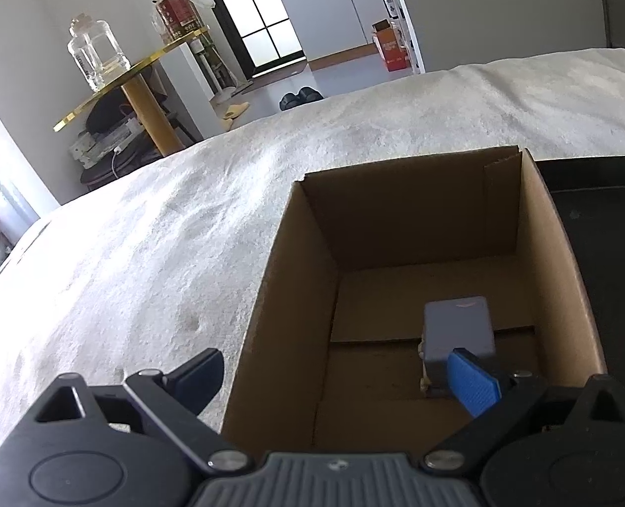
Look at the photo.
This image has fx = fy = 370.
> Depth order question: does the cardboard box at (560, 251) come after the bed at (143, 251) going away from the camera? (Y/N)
N.
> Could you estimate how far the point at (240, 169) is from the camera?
Looks like 55.0cm.
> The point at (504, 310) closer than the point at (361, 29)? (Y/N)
Y.
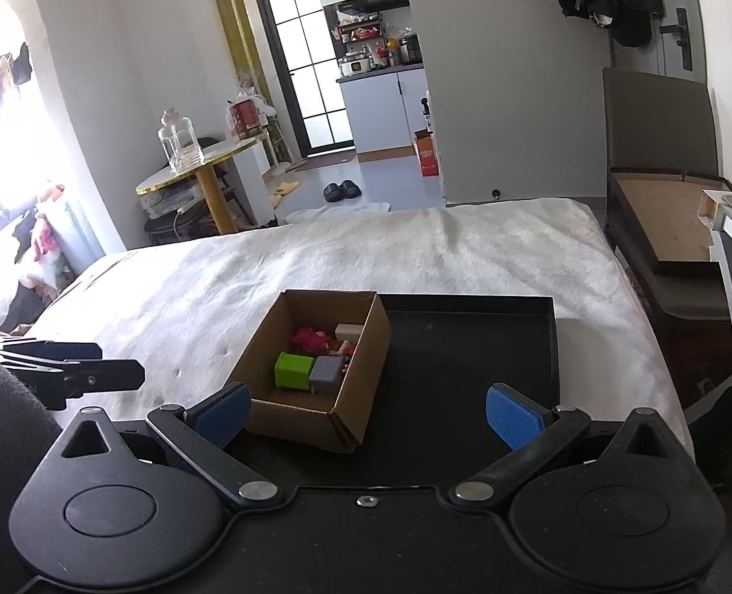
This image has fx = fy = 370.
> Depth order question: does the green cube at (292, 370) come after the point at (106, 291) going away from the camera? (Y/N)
N.
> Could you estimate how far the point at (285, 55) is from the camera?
Looks like 272.0cm.
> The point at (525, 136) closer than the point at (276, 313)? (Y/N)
N.
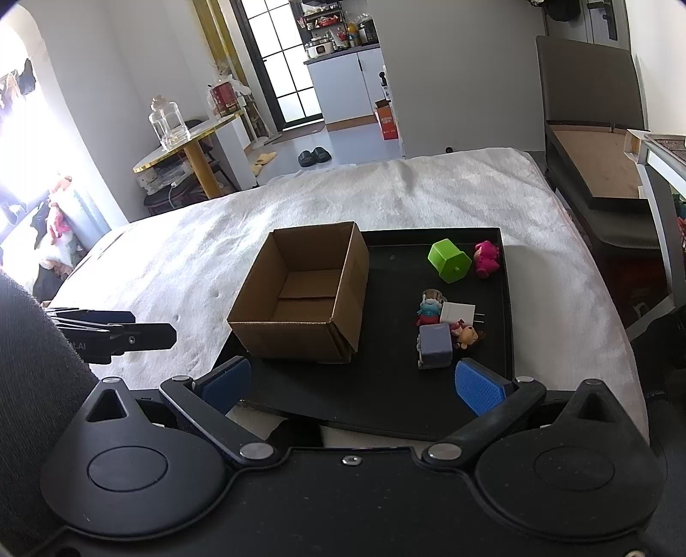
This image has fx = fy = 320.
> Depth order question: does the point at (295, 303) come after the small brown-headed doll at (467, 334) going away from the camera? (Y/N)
Y.
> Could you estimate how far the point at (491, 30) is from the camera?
Looks like 105.0cm.
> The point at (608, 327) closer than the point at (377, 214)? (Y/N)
Y.
